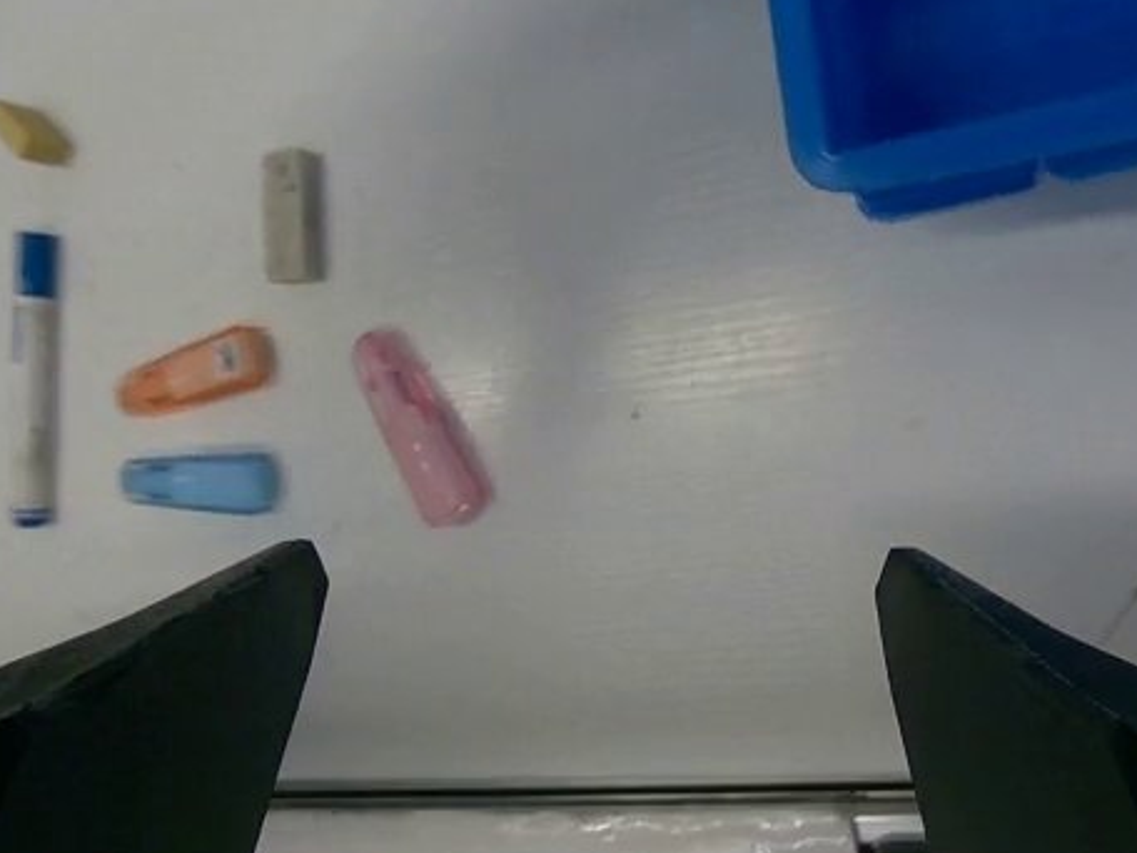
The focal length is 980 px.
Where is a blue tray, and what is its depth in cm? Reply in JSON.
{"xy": [996, 21], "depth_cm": 30.7}
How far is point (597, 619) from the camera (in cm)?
37.6
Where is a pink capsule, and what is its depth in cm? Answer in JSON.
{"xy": [425, 437], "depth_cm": 39.3}
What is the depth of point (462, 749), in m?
0.403
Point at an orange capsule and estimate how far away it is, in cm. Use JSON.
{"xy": [230, 362], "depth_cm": 41.7}
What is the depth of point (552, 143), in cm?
37.0
